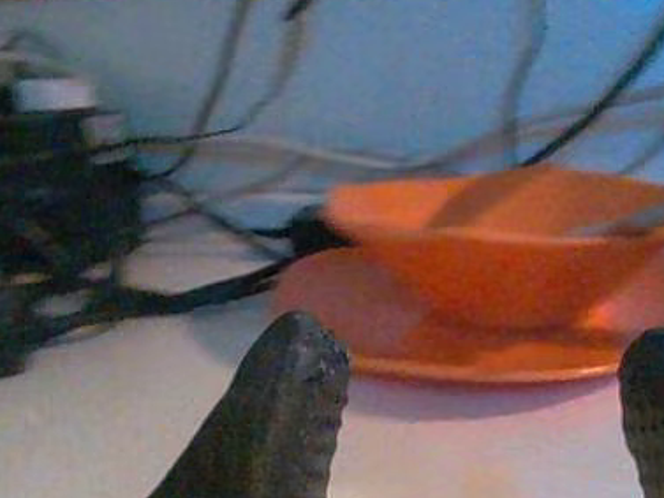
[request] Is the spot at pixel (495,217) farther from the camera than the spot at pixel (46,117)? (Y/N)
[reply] N
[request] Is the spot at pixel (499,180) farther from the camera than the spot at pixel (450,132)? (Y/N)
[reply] N
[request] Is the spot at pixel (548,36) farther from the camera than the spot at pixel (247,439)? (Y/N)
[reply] Y
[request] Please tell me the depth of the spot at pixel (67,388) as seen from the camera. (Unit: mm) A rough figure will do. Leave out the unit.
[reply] 330
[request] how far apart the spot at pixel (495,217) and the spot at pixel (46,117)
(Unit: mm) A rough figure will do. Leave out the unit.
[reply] 308
